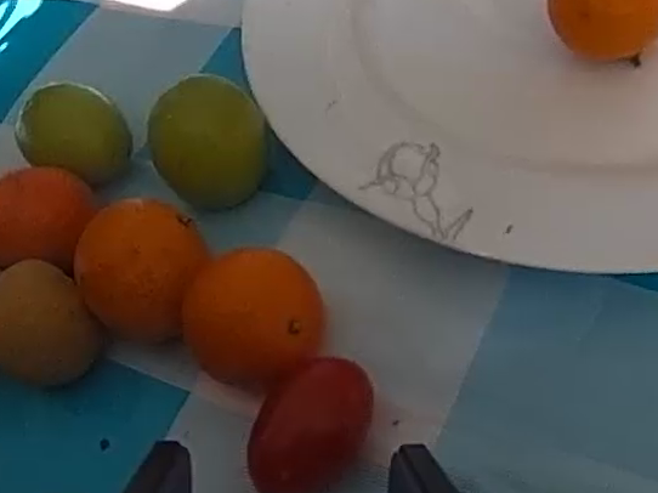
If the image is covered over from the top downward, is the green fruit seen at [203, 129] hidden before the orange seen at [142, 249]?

yes

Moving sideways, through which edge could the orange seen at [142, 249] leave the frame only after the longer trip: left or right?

right

